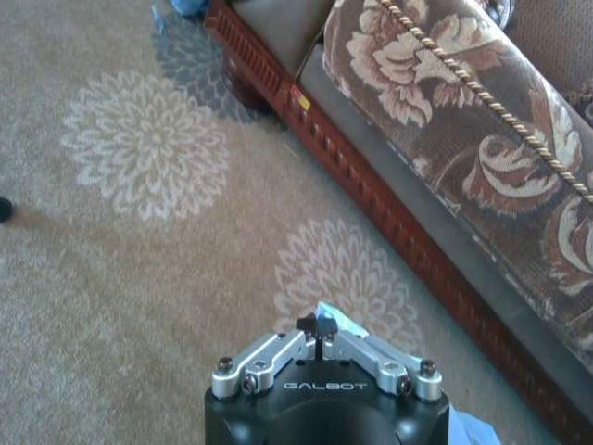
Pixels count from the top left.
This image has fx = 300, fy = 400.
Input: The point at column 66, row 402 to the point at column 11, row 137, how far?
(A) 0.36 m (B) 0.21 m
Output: (A)
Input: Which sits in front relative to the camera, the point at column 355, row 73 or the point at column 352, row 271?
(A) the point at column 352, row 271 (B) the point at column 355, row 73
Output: (B)
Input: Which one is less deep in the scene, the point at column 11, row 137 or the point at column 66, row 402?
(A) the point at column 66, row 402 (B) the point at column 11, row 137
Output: (A)
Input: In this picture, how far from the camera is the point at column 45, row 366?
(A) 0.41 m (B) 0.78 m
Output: (A)
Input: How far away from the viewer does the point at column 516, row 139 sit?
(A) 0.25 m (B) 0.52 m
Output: (B)
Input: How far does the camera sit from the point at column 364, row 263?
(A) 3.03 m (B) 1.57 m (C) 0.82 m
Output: (C)
